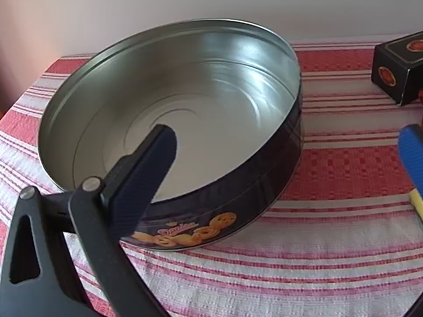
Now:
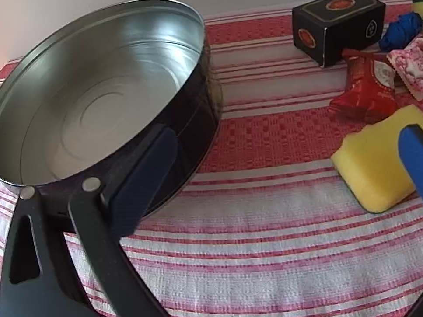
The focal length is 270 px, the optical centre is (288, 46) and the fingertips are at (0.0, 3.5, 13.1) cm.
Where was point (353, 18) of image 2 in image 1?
out of view
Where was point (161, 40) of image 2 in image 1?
[238, 62]
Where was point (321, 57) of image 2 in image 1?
[399, 96]
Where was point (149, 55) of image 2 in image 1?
[224, 76]
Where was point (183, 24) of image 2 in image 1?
[264, 49]
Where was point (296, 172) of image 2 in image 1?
[374, 205]
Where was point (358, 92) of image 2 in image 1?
out of view
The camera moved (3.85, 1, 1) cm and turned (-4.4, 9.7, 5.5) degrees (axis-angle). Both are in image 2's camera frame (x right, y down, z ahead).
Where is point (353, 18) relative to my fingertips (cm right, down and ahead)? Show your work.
Same point in image 1: out of view, so can't triangulate
Depth ≈ 25.3 cm
Right of the camera = (x - centre x) × depth / focal length = (353 - 288) × 25.3 / 270 = 6.1 cm
Down from the camera = (y - centre y) × depth / focal length = (18 - 46) × 25.3 / 270 = -2.6 cm
Offset = (right, down, depth) - fingertips = (6.1, -2.6, 25.3) - (0.0, 3.5, 13.1) = (6.1, -6.1, 12.2) cm
Would the fingertips close on that exact spot? no
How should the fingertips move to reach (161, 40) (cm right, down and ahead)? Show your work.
Same point in image 1: (238, 62)
Lens distortion: too large to triangulate
Depth ≈ 28.5 cm
Right of the camera ≈ -14.6 cm
Down from the camera ≈ -0.7 cm
Offset = (right, down, depth) - fingertips = (-14.6, -0.7, 28.5) - (0.0, 3.5, 13.1) = (-14.6, -4.2, 15.4) cm
Would the fingertips close on that exact spot? no
